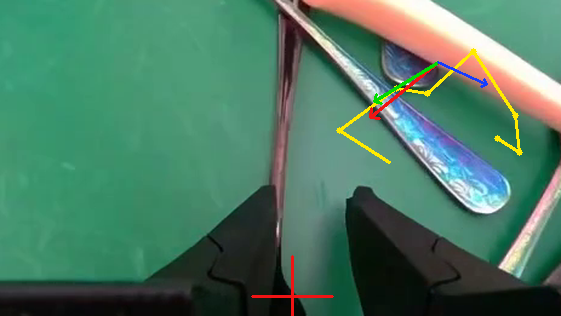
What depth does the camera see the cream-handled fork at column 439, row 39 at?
117 millimeters
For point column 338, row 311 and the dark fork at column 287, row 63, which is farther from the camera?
the dark fork at column 287, row 63
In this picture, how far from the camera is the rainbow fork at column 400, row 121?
124 millimeters
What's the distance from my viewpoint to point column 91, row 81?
126 millimeters
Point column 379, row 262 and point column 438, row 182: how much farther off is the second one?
40 millimeters
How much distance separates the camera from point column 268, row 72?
128 millimeters
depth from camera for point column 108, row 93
125 millimeters
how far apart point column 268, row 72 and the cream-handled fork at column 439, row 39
54 millimeters
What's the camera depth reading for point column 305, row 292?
108 millimeters
